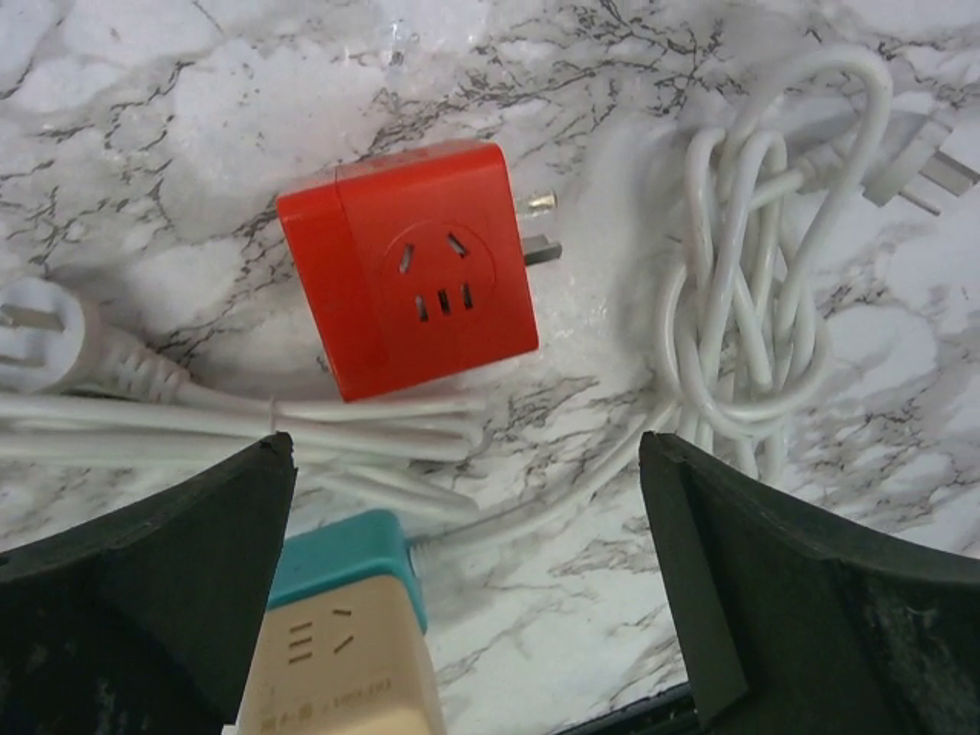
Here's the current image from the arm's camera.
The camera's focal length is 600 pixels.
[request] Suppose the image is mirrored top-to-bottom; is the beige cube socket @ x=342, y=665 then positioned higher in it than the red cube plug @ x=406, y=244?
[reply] yes
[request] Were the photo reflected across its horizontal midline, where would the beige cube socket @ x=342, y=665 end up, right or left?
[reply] left
